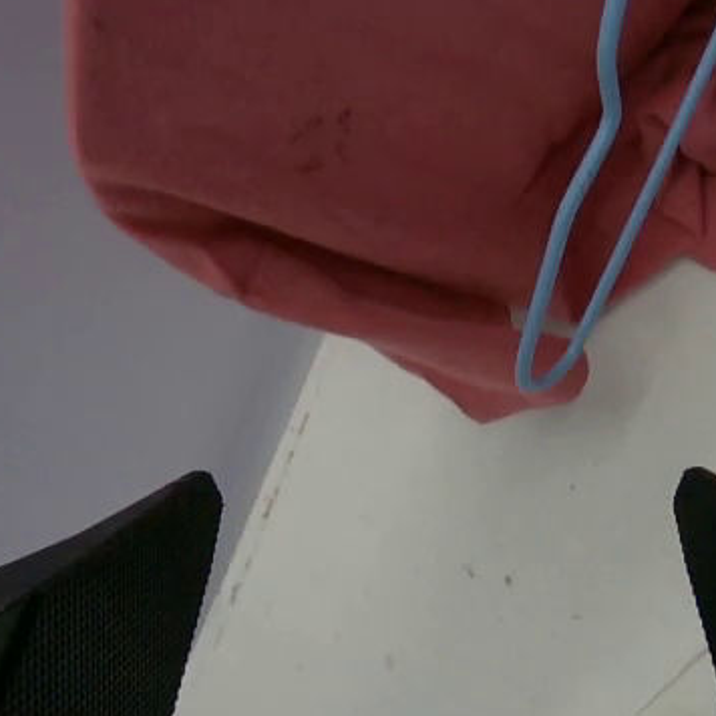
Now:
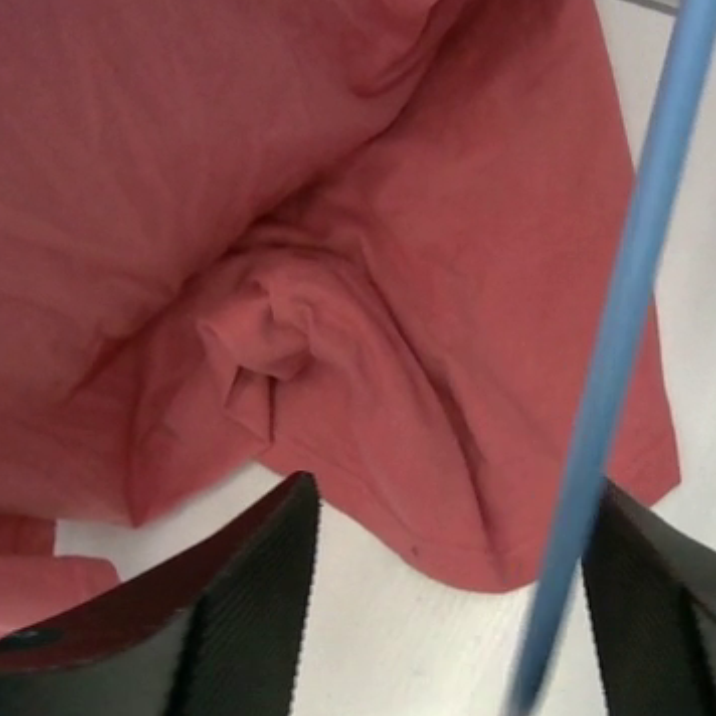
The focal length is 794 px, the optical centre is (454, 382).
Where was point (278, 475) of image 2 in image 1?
[710, 270]
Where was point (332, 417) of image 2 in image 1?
out of view
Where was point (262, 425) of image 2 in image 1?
[694, 219]
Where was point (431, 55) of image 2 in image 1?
out of view
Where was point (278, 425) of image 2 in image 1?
[710, 219]
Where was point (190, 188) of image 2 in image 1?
out of view
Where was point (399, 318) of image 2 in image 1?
out of view
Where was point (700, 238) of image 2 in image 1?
out of view
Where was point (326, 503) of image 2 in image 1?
out of view
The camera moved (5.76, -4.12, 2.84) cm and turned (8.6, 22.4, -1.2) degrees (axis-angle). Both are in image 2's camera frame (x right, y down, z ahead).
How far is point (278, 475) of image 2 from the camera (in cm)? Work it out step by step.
In image 1: (710, 270)
Lens distortion: small
With the camera's turn undone = (710, 270) rotated by (-8.6, -22.4, 1.2) degrees = (391, 396)
Shift in x = 391 - 278 = 113 px
Pixels from centre = 391 - 454 = -63 px
Depth = (focal length × move right - pixels from centre × move ahead) / shift = (794 × 5.76 - (-63) × 2.84) / 113 = (4573.44 - (-178.92)) / 113 = 4752.36 / 113 = 42.1 cm
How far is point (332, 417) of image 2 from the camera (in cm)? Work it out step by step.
In image 1: out of view, so can't triangulate
Depth ≈ 40.6 cm
